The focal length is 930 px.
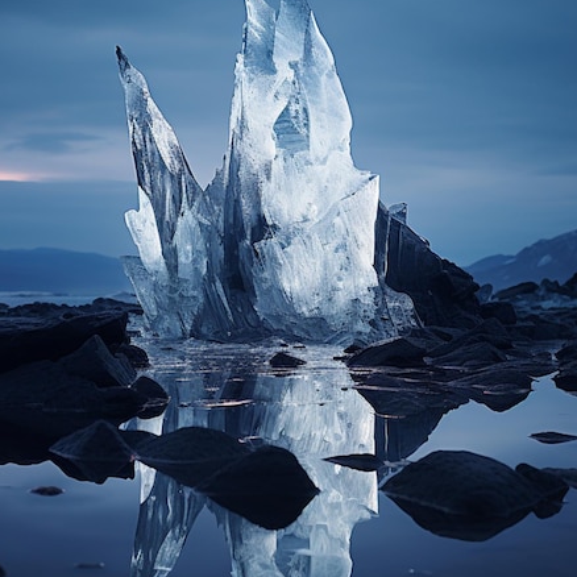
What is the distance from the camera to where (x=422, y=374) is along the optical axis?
7.50 metres

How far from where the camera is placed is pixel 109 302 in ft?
76.4

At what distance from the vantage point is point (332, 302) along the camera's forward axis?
10.6 metres

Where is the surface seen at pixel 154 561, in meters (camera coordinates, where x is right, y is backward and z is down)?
(-0.35, -2.44, 0.72)

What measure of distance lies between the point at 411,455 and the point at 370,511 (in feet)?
3.50

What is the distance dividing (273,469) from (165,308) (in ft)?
28.5

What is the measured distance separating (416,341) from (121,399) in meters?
4.88

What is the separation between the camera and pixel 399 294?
10.7 m

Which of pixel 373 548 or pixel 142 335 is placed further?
pixel 142 335

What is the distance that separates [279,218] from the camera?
10649mm

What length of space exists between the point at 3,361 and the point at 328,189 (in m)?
5.66

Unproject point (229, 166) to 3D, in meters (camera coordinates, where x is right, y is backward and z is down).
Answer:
(-0.71, -11.22, -1.46)

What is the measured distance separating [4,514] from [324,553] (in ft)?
3.49

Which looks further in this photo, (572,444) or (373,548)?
(572,444)

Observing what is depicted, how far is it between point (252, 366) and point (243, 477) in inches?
197

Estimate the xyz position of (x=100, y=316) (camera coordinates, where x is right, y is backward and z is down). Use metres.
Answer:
(-1.35, -6.67, 0.20)

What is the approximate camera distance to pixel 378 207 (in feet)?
38.5

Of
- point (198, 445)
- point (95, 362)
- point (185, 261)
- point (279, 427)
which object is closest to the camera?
point (198, 445)

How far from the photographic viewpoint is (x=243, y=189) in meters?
10.9

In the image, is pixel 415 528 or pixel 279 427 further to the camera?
pixel 279 427

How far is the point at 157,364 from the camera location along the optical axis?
8.50 metres

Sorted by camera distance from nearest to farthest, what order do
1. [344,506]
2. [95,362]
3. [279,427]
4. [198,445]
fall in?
1. [344,506]
2. [198,445]
3. [279,427]
4. [95,362]

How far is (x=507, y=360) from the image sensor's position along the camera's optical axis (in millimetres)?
8293
